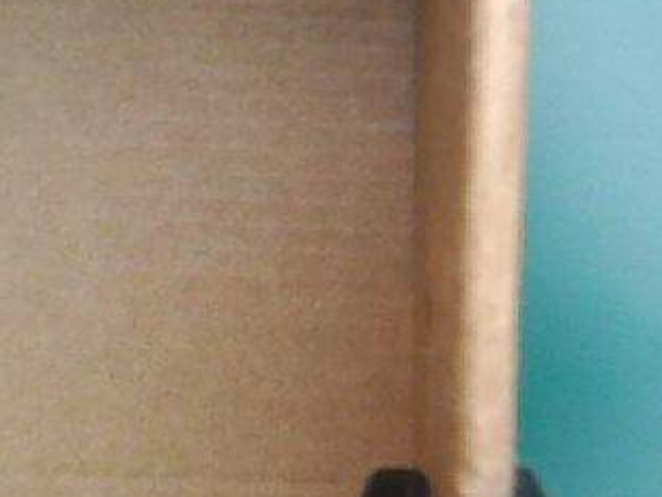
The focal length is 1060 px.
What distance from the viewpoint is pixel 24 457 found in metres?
0.176

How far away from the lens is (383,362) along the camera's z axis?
16.8cm

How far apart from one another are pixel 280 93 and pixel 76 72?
0.031 metres

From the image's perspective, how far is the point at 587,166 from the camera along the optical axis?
0.177 m

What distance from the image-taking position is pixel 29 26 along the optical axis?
0.543 feet

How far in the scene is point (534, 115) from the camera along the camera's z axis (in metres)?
0.177

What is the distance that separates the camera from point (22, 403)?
0.175 meters

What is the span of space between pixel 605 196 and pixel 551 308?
0.021 m

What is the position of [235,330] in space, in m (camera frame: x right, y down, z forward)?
(-0.015, 0.013, 0.170)

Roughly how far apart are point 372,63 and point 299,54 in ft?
0.036

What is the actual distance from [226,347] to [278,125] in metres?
0.036

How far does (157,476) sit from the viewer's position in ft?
0.573

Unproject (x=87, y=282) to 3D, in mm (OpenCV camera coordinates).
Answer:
(-38, 5, 171)

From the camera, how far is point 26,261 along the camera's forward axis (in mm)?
171

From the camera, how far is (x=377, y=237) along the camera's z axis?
6.51 inches

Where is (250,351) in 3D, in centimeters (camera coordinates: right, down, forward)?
(-1.3, 1.6, 17.0)

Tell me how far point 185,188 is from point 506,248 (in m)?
0.093

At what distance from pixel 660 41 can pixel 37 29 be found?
0.099 m
